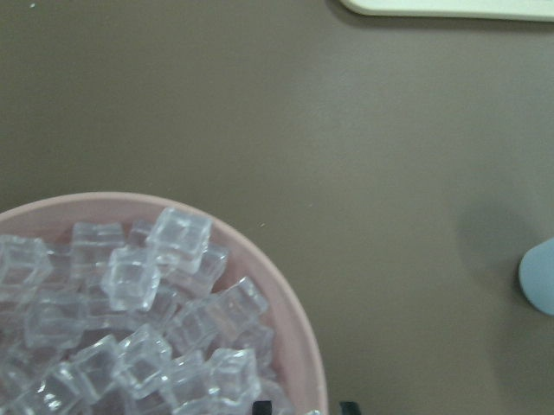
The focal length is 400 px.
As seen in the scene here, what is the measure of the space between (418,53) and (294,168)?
0.192 m

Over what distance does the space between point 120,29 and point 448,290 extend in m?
0.349

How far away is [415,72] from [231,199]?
230 mm

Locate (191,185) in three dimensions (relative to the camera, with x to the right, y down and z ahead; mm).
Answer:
(-65, -18, 304)

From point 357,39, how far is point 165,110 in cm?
20.0

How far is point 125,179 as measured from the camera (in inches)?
11.52

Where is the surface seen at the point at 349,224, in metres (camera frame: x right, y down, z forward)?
(0.059, 0.012, 0.329)

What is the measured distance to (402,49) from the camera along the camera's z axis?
400 millimetres

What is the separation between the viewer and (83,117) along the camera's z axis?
0.302 meters

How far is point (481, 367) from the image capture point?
0.324 metres

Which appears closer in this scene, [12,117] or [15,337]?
[15,337]

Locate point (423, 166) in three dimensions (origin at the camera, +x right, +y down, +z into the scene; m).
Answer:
(0.132, -0.039, 0.365)

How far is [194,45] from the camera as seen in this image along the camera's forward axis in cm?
34.6

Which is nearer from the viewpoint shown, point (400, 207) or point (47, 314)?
point (47, 314)

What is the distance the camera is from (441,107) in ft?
1.283

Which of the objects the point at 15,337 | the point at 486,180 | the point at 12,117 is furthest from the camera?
the point at 486,180

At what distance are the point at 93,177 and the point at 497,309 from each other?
341 mm

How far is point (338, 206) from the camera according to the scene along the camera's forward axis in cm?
33.1

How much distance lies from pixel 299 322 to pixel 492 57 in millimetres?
373

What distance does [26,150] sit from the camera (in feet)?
0.929

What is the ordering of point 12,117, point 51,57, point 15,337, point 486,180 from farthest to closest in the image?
point 486,180
point 51,57
point 12,117
point 15,337

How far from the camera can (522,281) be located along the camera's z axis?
346 mm
